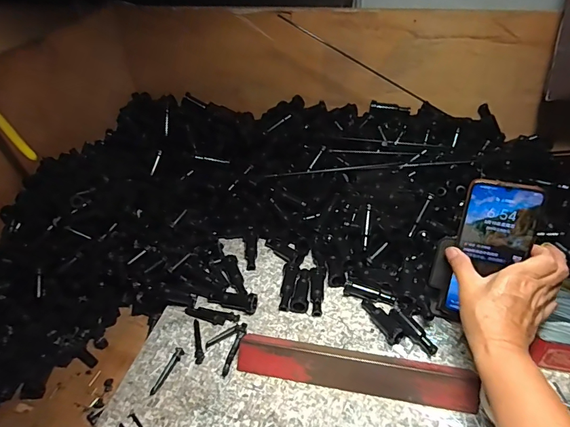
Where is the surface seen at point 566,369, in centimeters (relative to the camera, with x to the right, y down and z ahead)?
(31.2, 17.3, 44.7)

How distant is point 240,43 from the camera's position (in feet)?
2.265

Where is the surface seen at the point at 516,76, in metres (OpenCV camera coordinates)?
(0.351, -0.207, 0.611)

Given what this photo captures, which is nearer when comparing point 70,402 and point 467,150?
point 70,402

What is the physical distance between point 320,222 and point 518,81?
369mm

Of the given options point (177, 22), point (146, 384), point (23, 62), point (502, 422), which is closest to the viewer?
point (502, 422)

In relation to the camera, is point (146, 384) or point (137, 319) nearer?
point (146, 384)

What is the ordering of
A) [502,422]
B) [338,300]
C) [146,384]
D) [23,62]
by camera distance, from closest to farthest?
[502,422]
[146,384]
[338,300]
[23,62]

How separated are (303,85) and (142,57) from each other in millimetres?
325

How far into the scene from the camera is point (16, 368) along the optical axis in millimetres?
505

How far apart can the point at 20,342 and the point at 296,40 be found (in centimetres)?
60.2

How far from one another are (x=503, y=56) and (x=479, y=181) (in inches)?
10.80

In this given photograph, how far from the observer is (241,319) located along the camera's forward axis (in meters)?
0.521

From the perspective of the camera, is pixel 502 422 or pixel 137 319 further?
pixel 137 319

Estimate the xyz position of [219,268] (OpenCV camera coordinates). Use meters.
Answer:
(-0.095, 0.080, 0.585)

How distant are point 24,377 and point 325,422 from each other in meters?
0.375

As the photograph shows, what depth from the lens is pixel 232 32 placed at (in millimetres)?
685

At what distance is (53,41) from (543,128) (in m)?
0.802

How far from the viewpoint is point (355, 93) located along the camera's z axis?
70.4 cm

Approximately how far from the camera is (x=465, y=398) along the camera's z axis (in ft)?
1.397

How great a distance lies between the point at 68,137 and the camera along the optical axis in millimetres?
757

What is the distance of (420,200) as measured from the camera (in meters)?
0.566

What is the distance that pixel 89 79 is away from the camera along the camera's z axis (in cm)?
73.4
